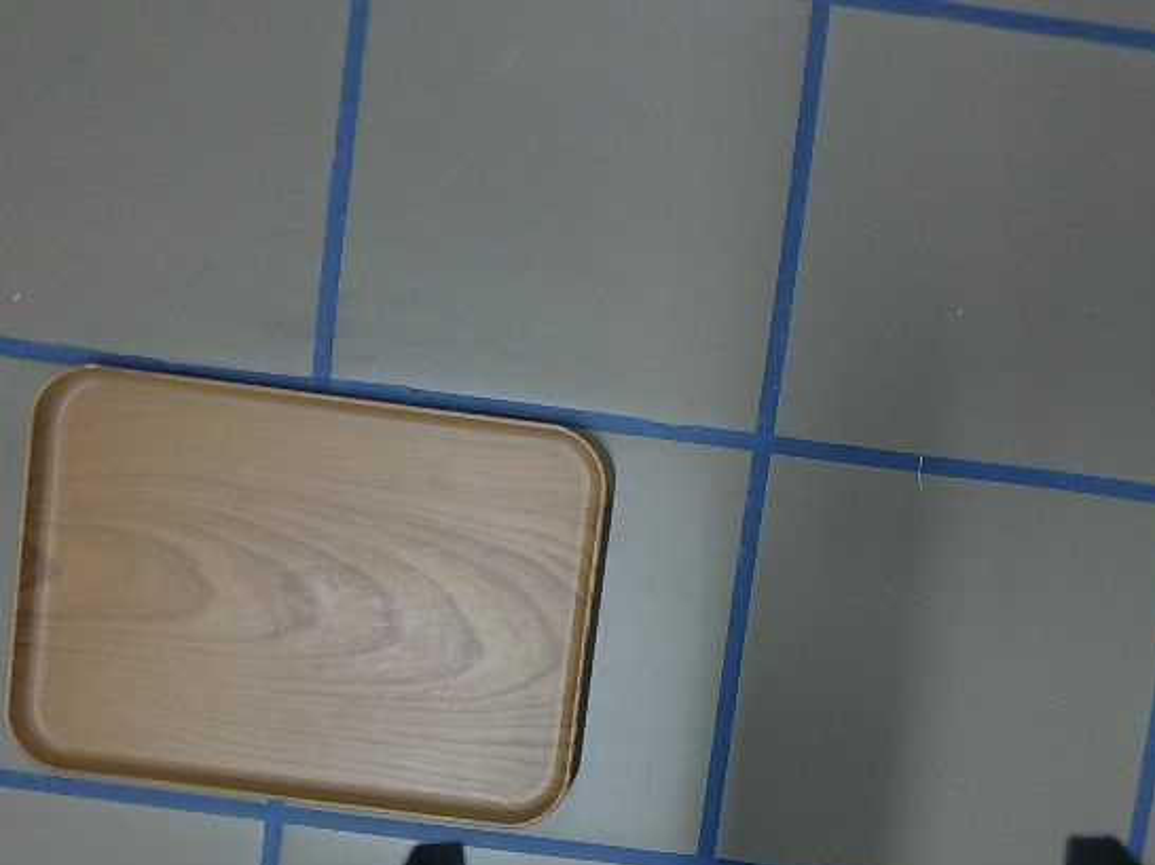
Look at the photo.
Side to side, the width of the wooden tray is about 22.4 cm.
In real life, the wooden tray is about 31.6 cm long.
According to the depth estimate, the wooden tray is 53.7 cm from the camera.
